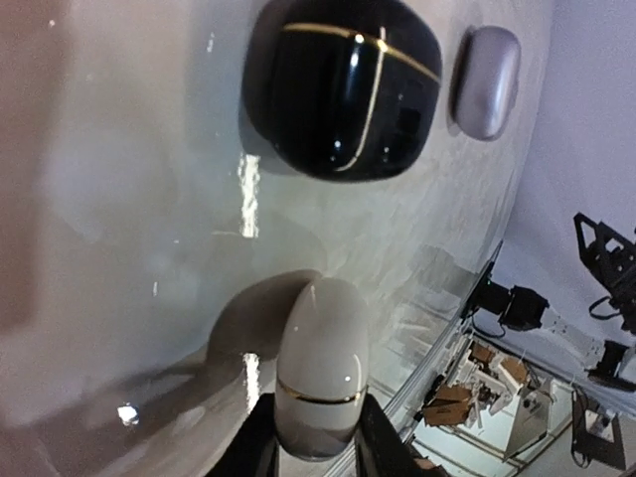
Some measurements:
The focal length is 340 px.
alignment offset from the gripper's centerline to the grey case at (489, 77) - 3.2 inches to the right, 3.8 inches up
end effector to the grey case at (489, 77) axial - 3.6 inches
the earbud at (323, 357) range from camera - 2.8 inches
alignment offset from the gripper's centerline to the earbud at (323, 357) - 0.1 inches to the right, 1.3 inches up
